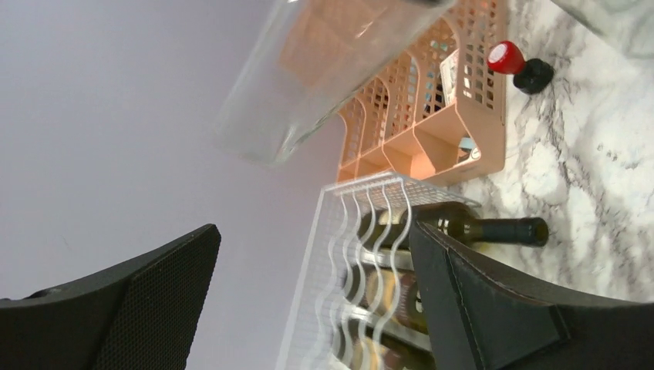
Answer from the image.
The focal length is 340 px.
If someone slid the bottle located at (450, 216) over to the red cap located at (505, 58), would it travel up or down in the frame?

up

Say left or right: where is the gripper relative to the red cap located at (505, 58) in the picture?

left

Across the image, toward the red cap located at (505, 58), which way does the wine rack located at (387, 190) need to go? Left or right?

right

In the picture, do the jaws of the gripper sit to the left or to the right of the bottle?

left

